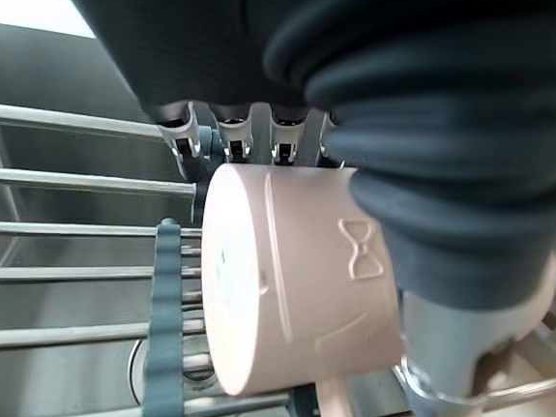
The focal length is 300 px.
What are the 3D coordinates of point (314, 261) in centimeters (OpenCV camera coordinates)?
(1.1, 1.7, 9.3)

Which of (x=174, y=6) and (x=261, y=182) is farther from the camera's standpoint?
(x=261, y=182)

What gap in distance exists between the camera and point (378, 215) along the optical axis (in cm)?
6.7

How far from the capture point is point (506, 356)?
6.6 centimetres

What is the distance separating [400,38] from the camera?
49 mm

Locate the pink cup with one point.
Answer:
[297, 280]

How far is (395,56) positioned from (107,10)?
0.193 ft

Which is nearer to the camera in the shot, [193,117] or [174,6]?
[174,6]

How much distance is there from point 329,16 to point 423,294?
5.8 centimetres

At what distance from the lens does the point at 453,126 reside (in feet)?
0.162

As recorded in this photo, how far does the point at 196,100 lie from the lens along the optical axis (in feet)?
0.327

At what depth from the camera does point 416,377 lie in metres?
0.074

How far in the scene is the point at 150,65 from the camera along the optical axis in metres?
0.082

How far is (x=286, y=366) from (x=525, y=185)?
0.257 feet

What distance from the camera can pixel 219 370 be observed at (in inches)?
4.92

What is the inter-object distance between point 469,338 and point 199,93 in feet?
0.316

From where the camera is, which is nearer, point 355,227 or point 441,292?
point 441,292

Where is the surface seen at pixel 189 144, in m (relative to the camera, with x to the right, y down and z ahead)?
(-0.044, -0.031, 0.152)
